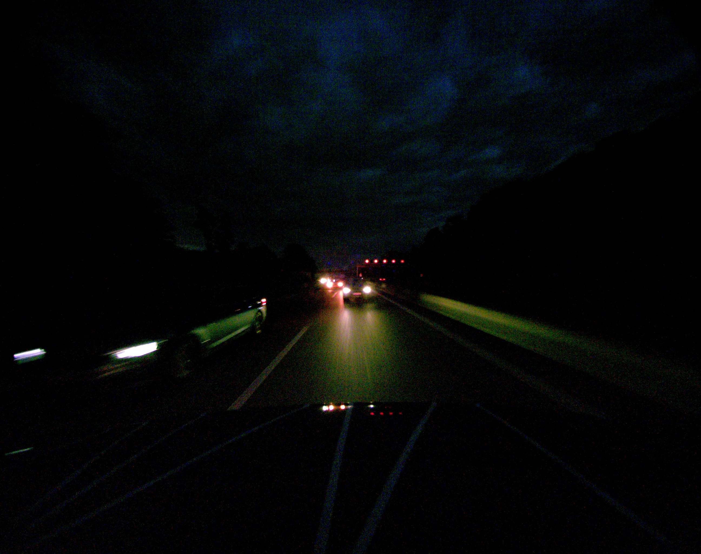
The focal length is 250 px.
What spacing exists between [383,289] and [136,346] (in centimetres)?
2438

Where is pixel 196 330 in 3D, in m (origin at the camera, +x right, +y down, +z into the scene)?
(-2.65, 0.86, 4.21)

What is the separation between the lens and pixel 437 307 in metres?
10.2

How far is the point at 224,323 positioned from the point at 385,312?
7.60 m

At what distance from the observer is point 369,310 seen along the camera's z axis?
12019 mm

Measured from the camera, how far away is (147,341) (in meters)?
3.54

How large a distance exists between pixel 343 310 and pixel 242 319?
22.5ft

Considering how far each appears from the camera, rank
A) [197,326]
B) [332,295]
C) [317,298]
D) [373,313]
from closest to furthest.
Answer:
[197,326], [373,313], [317,298], [332,295]

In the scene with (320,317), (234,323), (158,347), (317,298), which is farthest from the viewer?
(317,298)

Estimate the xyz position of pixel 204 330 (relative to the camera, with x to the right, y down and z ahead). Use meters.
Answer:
(-2.62, 0.90, 4.37)

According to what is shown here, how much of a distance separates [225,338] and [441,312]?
7638 mm

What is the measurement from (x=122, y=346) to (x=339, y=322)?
627 cm

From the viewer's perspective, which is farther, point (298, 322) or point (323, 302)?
point (323, 302)

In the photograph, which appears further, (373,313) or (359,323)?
(373,313)

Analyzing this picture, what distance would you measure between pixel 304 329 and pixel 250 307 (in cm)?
223

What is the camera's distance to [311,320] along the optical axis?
385 inches

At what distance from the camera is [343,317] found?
10.2 meters

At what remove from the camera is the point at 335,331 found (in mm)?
7603

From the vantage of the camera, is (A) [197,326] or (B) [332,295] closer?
(A) [197,326]

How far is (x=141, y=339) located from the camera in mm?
3599

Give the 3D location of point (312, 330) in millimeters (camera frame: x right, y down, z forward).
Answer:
(-1266, 1619, 7844)

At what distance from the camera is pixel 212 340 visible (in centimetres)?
451

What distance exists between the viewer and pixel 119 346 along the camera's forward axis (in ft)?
11.1
